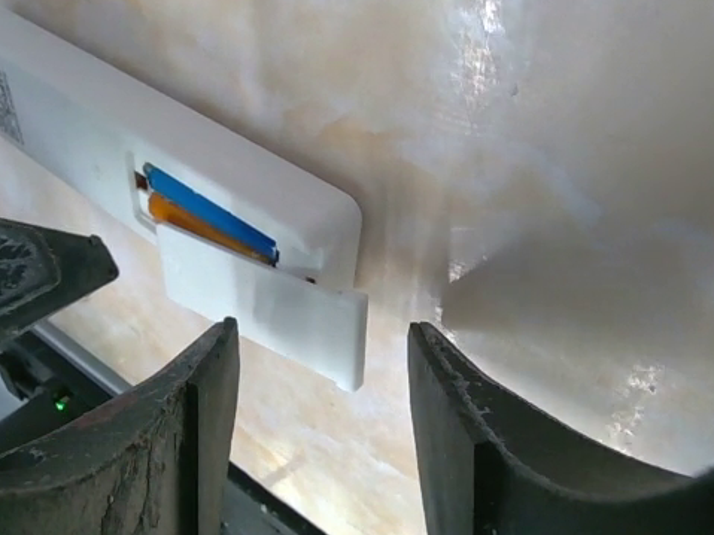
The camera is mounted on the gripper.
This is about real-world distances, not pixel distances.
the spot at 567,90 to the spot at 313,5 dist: 5.4 cm
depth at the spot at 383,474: 20.5 cm
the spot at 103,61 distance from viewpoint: 18.3 cm
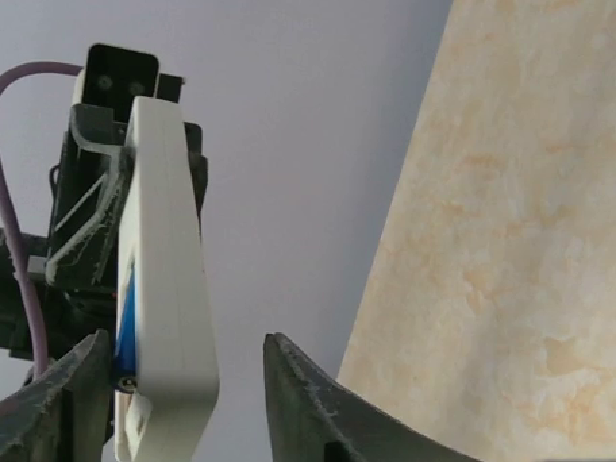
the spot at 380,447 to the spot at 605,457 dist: 38.7 cm
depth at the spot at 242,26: 72.1 cm
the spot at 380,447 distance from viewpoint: 8.0 cm
